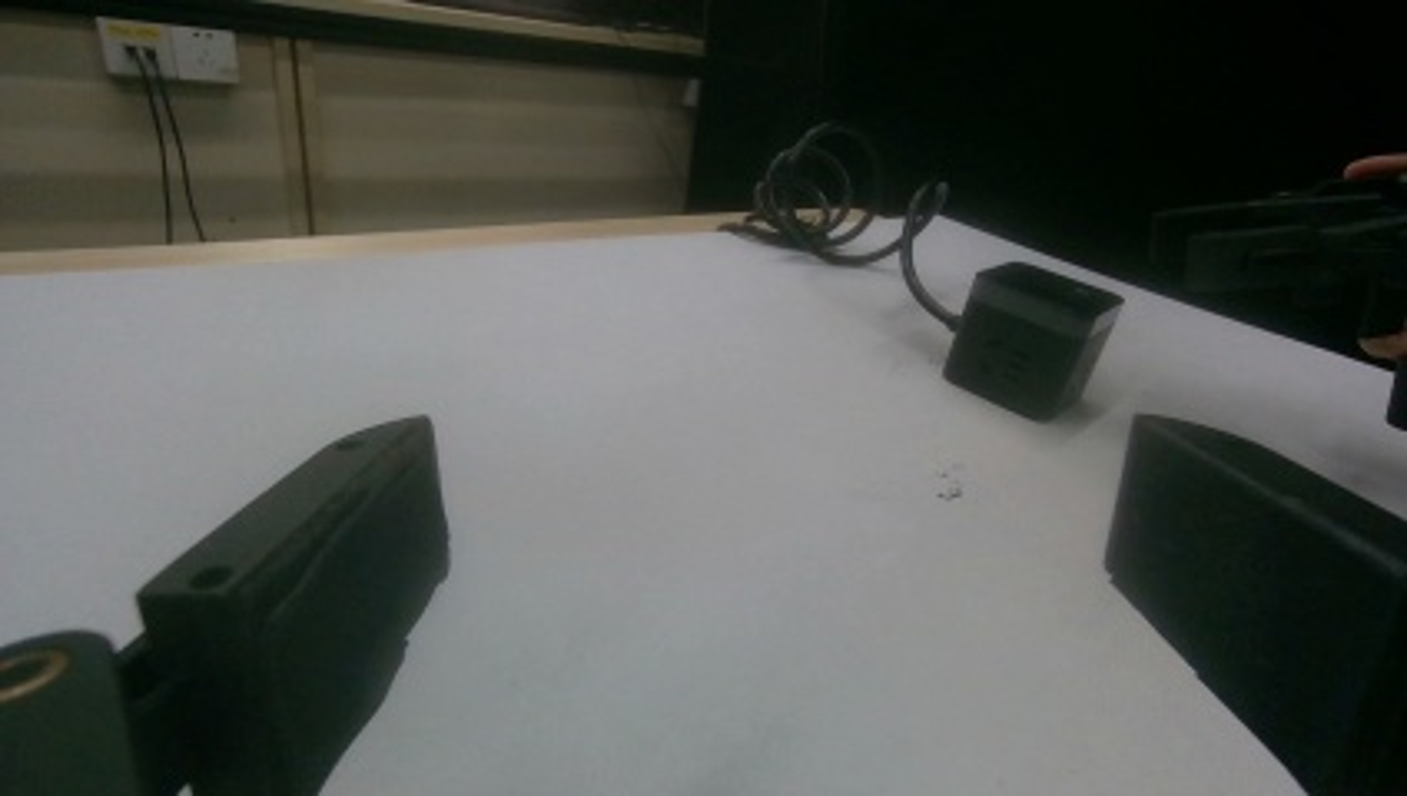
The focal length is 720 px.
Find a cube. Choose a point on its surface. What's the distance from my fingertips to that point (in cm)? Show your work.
Where the fingertips would meet: pixel (765, 446), depth ≈ 11.4 cm
Cube: pixel (1033, 336), depth ≈ 33.1 cm
Ahead = object depth - fingertip depth = 33.1 - 11.4 = 21.7 cm
Right of the fingertips ≈ 14.3 cm
Down from the fingertips ≈ -3.6 cm
Distance = √(ahead² + right² + down²) = √(21.7² + 14.3² + (-3.6)²) = 26.2 cm
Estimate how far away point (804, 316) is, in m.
0.419
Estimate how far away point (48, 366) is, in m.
0.255
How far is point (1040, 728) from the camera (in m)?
0.188
